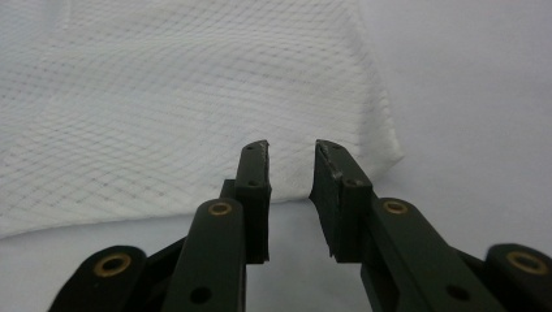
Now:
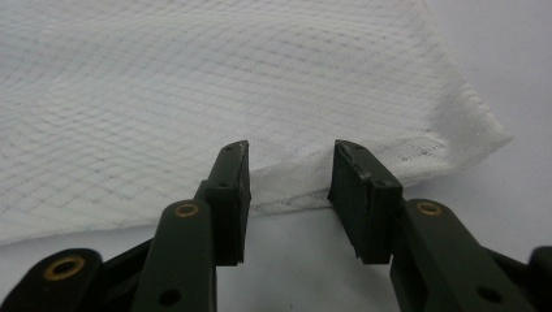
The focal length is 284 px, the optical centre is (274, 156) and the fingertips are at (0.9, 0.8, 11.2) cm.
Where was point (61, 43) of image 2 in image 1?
[56, 67]
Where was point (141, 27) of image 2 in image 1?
[120, 51]
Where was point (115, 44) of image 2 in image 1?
[99, 66]
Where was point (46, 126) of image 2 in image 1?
[40, 138]
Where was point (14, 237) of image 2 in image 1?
[19, 230]
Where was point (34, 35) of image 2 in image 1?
[35, 62]
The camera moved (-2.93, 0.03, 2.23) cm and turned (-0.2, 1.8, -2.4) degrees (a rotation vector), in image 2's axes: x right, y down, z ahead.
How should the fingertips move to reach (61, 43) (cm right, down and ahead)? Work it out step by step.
In image 1: (56, 67)
Lens distortion: small, but the parallax is too slight for a reliable depth
Estimated depth ≈ 17.0 cm
Right of the camera ≈ -12.9 cm
Down from the camera ≈ -6.9 cm
From the fingertips = (right, down, depth) - fingertips = (-12.9, -6.9, 17.0) - (0.9, 0.8, 11.2) = (-13.8, -7.7, 5.8) cm
Would closing now pinch that exact spot? no
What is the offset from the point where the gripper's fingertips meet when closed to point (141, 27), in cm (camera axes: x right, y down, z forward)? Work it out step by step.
In image 1: (120, 51)
Lens distortion: small
With the camera's turn undone = (120, 51) rotated by (0.2, -1.8, 2.4) degrees = (113, 41)
Parallax in x = 113 - 141 = -28 px
Pixels from centre = 113 - 274 = -161 px
Depth = (focal length * move right - pixels from centre * move ahead) / parallax = (284 * (-2.93) - (-161) * 2.23) / (-28) = (-832.12 - (-359.03)) / (-28) = -473.09 / (-28) = 16.9 cm
Right of the camera ≈ -8.0 cm
Down from the camera ≈ -7.8 cm
From the fingertips = (right, down, depth) - fingertips = (-8.0, -7.8, 16.9) - (0.9, 0.8, 11.2) = (-8.9, -8.6, 5.7) cm
Would closing now pinch that exact spot? no
